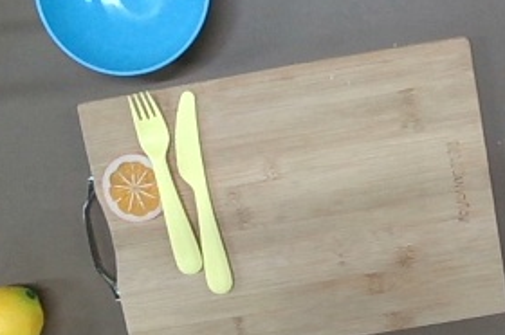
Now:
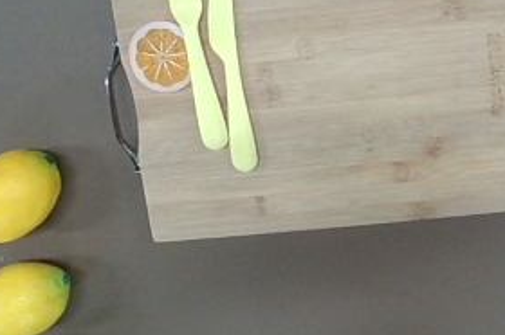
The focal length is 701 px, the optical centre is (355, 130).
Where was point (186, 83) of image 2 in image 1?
[158, 212]
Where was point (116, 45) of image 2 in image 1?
[90, 180]
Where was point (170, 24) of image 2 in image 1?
[140, 156]
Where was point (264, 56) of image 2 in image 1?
[232, 180]
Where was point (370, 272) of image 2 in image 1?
out of view
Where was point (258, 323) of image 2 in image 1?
out of view
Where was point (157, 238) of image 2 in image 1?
out of view
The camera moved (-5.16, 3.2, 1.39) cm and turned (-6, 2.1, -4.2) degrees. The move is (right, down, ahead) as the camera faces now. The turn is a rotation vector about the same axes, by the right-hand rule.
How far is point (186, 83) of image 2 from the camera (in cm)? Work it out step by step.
Match in image 1: (158, 212)
Lens distortion: small
With the camera's turn undone = (158, 212) rotated by (6, -2.1, 4.2) degrees = (128, 123)
Disparity in x = 128 - 186 = -58 px
Pixels from centre = 128 - 355 = -227 px
Depth = (focal length * move right - pixels from centre * move ahead) / disparity = (701 * (-5.16) - (-227) * 1.39) / (-58) = (-3617.16 - (-315.53)) / (-58) = -3301.63 / (-58) = 56.9 cm
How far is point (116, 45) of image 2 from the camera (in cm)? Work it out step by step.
Match in image 1: (90, 180)
Lens distortion: small
With the camera's turn undone = (90, 180) rotated by (6, -2.1, 4.2) degrees = (60, 86)
Disparity in x = 60 - 116 = -56 px
Pixels from centre = 60 - 355 = -295 px
Depth = (focal length * move right - pixels from centre * move ahead) / disparity = (701 * (-5.16) - (-295) * 1.39) / (-56) = (-3617.16 - (-410.05)) / (-56) = -3207.11 / (-56) = 57.3 cm
